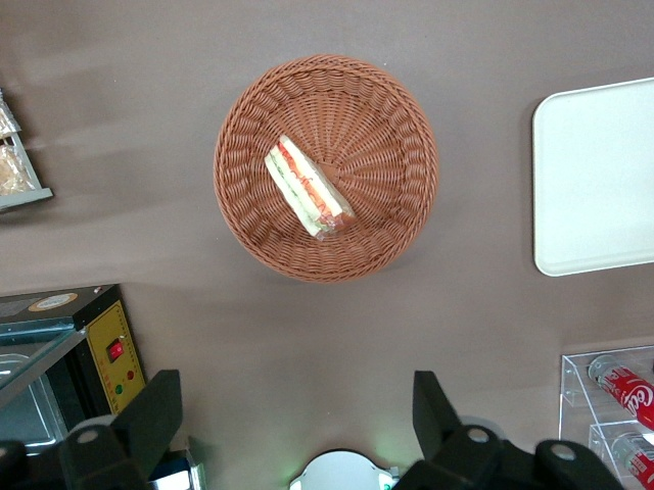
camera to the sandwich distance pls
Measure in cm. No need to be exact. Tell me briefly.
The distance from the camera to the sandwich is 48 cm.
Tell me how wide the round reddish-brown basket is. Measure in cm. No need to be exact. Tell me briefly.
Edge to edge, the round reddish-brown basket spans 29 cm.
